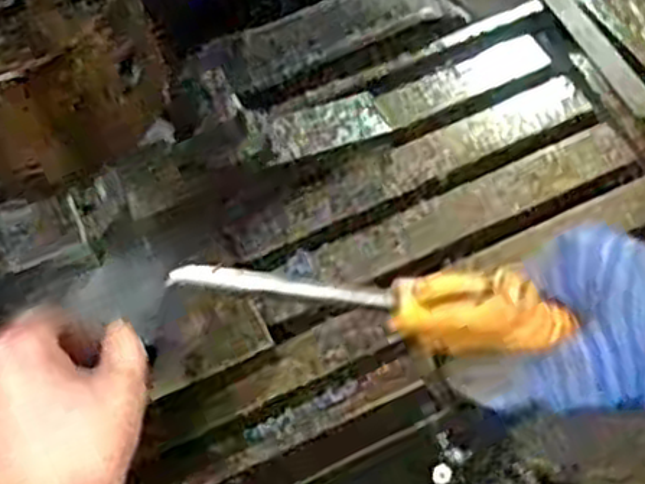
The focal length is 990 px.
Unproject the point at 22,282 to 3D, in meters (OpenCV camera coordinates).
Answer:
(-0.170, 0.023, 0.579)

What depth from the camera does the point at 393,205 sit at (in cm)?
63.0

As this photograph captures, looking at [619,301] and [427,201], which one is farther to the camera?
[427,201]

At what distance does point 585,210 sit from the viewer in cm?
58.4

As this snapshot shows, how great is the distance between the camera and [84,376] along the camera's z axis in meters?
0.437

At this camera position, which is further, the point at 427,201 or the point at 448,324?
the point at 427,201

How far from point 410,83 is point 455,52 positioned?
4.8 cm

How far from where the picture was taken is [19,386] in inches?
16.48

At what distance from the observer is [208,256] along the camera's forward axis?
61.0 centimetres

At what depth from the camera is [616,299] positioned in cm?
35.6

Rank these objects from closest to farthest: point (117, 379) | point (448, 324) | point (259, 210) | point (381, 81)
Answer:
1. point (448, 324)
2. point (117, 379)
3. point (259, 210)
4. point (381, 81)

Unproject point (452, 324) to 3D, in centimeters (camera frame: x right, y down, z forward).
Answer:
(4.4, 2.8, 33.7)

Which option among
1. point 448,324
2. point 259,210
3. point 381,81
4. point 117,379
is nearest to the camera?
point 448,324

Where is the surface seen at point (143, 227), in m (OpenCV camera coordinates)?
(-0.105, -0.009, 0.597)

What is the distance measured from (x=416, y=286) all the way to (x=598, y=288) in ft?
0.242

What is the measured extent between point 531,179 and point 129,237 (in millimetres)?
248

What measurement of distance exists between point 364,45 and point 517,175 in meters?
0.147

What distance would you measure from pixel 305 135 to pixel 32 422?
26.1 cm

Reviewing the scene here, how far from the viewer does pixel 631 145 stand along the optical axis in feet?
2.108

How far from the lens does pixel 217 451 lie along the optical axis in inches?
26.06

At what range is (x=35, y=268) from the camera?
22.90 inches

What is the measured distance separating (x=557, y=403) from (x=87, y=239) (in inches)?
12.95

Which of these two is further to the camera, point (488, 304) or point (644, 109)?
point (644, 109)
